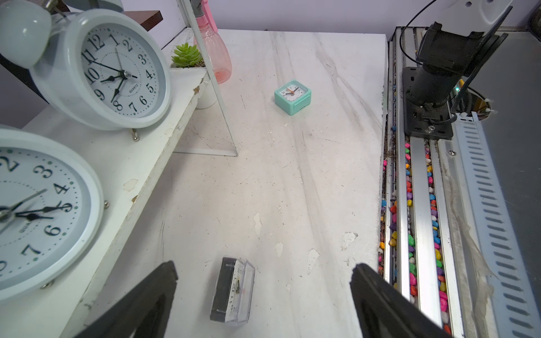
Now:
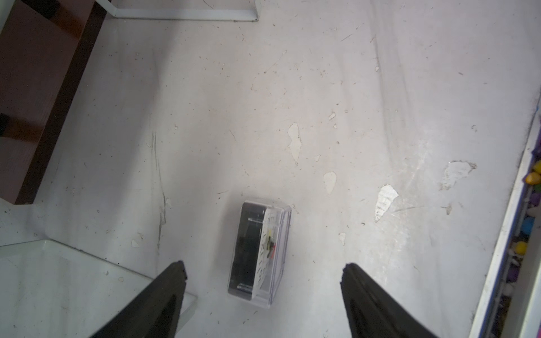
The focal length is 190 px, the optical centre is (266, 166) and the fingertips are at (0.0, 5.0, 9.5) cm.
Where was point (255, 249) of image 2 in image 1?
[229, 284]
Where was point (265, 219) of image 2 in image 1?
[236, 268]
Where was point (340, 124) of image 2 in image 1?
[284, 213]
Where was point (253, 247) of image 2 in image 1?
[227, 282]
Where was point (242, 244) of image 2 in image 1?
[220, 281]
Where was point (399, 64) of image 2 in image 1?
[313, 180]
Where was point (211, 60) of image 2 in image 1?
[208, 176]
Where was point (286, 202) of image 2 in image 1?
[252, 264]
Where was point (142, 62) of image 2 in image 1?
[163, 176]
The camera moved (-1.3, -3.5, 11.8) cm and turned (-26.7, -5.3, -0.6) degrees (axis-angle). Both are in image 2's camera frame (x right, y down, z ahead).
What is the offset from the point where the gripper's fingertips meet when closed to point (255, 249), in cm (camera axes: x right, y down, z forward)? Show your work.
Same point in image 1: (229, 284)
Lens distortion: small, but non-square pixels can throw off triangulation
Depth by eye ≈ 12.0 cm
Right of the camera ≈ -0.7 cm
Down from the camera ≈ 4.9 cm
From the fingertips = (right, down, depth) - fingertips = (-0.7, 4.9, 12.0) - (0.0, 5.0, 9.5) = (-0.7, -0.1, 2.5) cm
Between the fingers? no
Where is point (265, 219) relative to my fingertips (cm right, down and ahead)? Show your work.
Same point in image 1: (236, 268)
Lens distortion: small, but non-square pixels can throw off triangulation
Depth by eye ≈ 12.3 cm
Right of the camera ≈ -0.1 cm
Down from the camera ≈ 3.2 cm
From the fingertips = (right, down, depth) - fingertips = (-0.1, 3.2, 12.3) - (0.0, 5.0, 9.5) = (-0.1, -1.8, 2.8) cm
Between the fingers? no
